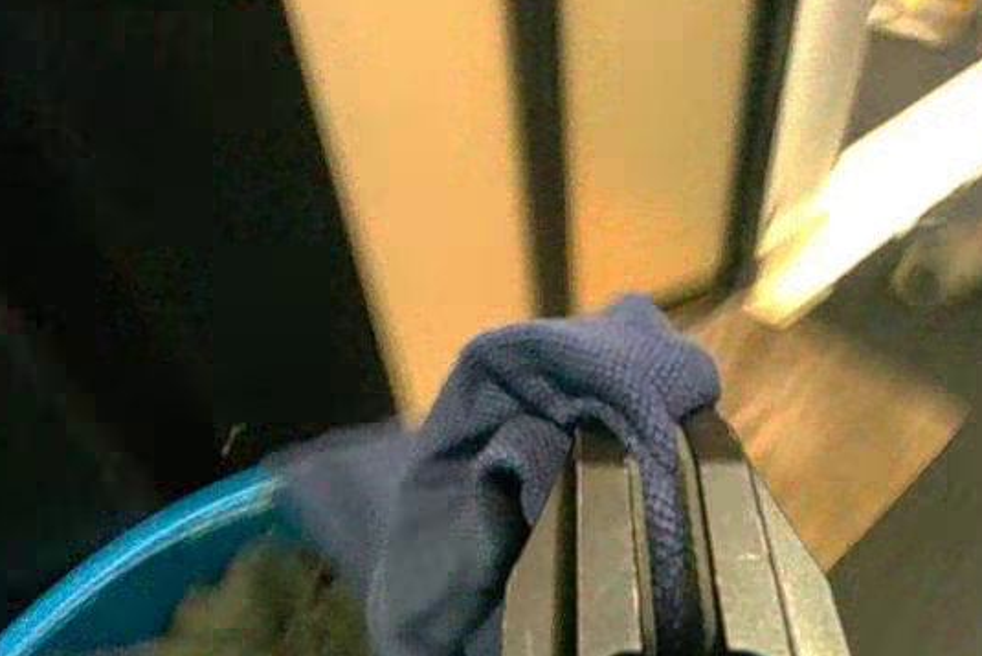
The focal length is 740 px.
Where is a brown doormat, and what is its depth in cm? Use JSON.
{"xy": [836, 425], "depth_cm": 96.4}
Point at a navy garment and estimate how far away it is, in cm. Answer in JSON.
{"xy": [424, 517], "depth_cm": 11.4}
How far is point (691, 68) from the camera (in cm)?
86.5
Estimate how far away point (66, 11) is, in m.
0.231
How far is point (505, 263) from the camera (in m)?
0.870
